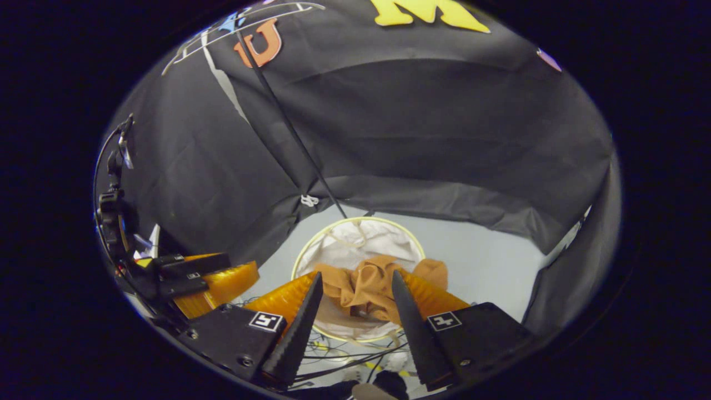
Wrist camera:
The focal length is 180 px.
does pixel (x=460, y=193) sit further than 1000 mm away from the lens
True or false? False
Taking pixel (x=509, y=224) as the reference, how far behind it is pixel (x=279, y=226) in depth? 302 mm
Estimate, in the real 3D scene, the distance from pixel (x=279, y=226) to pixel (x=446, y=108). 922 mm
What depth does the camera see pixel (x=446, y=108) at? 390 mm
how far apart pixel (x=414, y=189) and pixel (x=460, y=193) 204 mm
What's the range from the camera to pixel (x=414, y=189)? 737 mm
